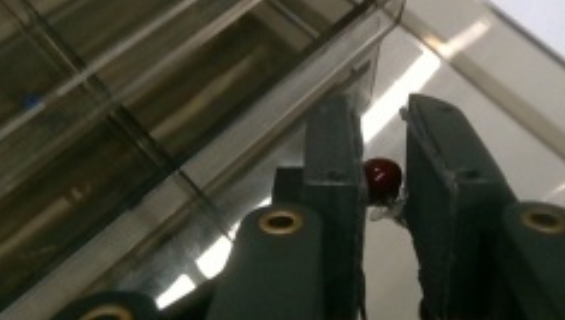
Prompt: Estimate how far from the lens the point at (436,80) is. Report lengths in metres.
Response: Estimated at 0.216 m.

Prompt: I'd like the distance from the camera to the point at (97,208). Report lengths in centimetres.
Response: Roughly 20.2 cm from the viewpoint.

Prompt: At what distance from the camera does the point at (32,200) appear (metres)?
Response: I'd estimate 0.204 m.

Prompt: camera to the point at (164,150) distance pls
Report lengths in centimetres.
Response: 20.9 cm or so.

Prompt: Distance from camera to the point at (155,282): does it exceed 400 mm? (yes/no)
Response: no

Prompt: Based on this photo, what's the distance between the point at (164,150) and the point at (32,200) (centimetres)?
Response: My estimate is 5.1 cm.

